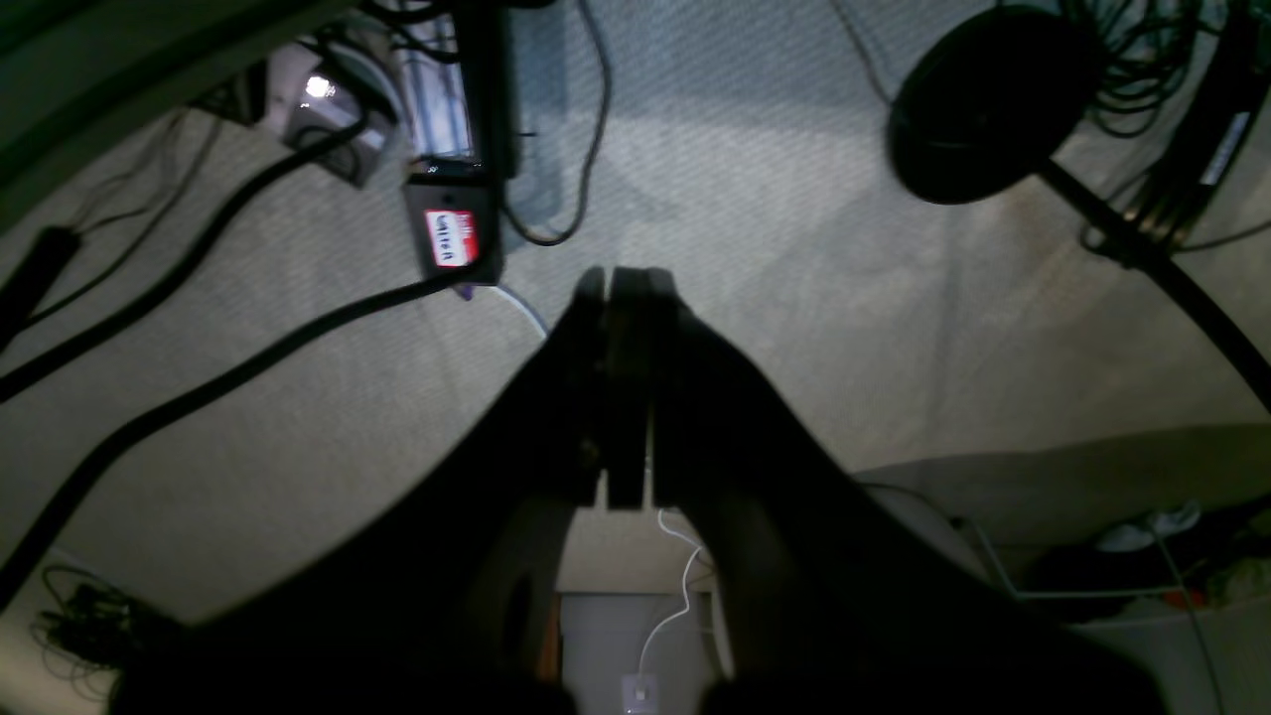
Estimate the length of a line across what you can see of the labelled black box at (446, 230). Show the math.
True span ≈ 9.5 cm
Edge pixels: (414, 235), (498, 223)
Apparent span = √((498 - 414)² + (235 - 223)²) = 85 px
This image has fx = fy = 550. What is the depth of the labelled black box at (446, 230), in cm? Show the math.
Depth = focal length × true span / apparent span = 550 × 9.5 / 85 = 61.5 cm
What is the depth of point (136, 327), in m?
0.724
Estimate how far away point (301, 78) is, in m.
0.516
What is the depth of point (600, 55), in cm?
52.3
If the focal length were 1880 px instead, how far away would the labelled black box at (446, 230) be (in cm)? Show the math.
Depth = focal length × true span / apparent span = 1880 × 9.5 / 85 = 210.1 cm
